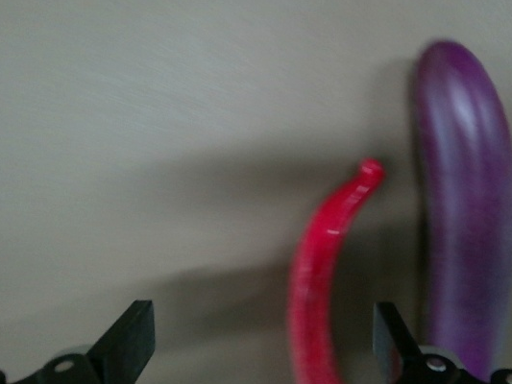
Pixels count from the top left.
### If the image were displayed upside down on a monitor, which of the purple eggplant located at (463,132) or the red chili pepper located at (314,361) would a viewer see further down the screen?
The purple eggplant.

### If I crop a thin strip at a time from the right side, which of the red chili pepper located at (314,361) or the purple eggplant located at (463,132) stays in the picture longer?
The red chili pepper.

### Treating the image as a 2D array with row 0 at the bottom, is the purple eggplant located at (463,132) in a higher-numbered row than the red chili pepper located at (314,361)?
Yes.

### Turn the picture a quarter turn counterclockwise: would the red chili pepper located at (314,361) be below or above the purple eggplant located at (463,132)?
Below.

